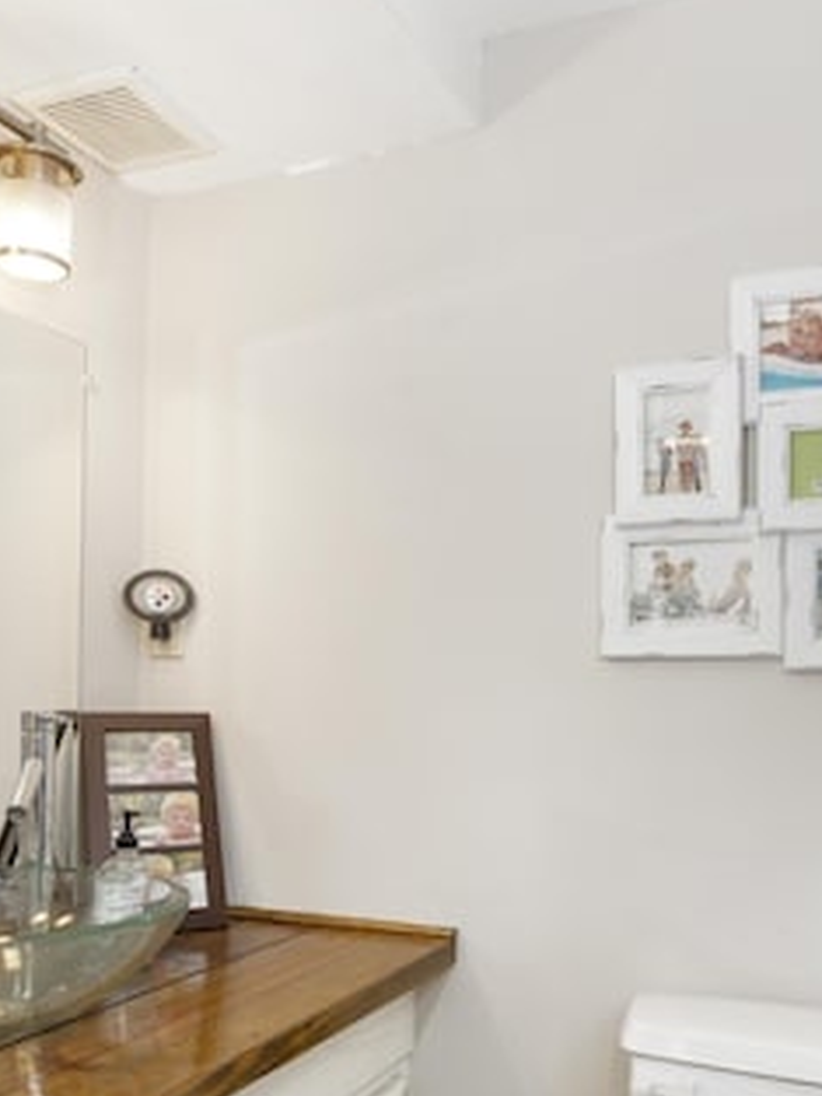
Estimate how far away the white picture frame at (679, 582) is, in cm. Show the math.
Edge pixels: (600, 590), (781, 590)
True span ≈ 26.5 cm
Span in pixels = 781 - 600 = 181 px
Focal length ≈ 1040 px
Distance = focal length × true span / span in pixels = 1040 × 26.5 / 181 = 152.3 cm
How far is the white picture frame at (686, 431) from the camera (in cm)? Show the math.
Edge pixels: (677, 361), (677, 522)
True span ≈ 23.6 cm
Span in pixels = 522 - 361 = 161 px
Distance = focal length × true span / span in pixels = 1040 × 23.6 / 161 = 152.4 cm
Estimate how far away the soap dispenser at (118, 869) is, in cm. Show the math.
Edge pixels: (123, 810), (119, 921)
True span ≈ 16.8 cm
Span in pixels = √((123 - 119)² + (921 - 810)²) = 111 px
Distance = focal length × true span / span in pixels = 1040 × 16.8 / 111 = 157.4 cm
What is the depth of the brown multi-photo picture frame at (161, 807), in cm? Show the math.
Edge pixels: (175, 711), (188, 926)
True span ≈ 36.6 cm
Span in pixels = √((188 - 175)² + (926 - 711)²) = 215 px
Distance = focal length × true span / span in pixels = 1040 × 36.6 / 215 = 177.0 cm
